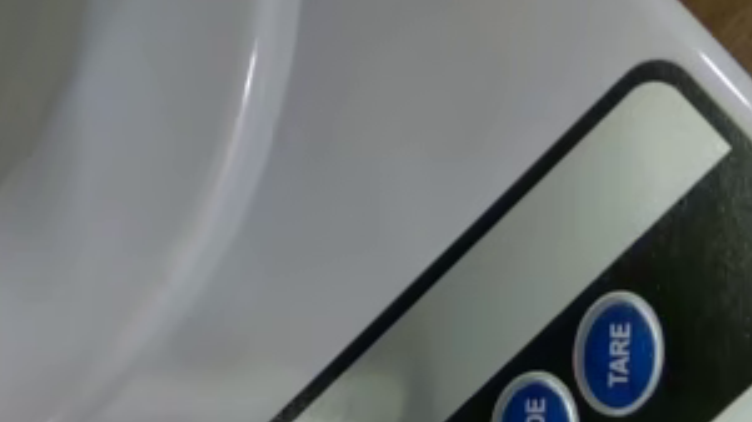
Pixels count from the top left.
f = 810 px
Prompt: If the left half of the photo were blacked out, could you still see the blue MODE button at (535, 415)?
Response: yes

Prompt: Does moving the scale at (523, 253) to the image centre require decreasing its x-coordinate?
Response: yes

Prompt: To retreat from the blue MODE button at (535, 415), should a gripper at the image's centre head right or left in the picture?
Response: left

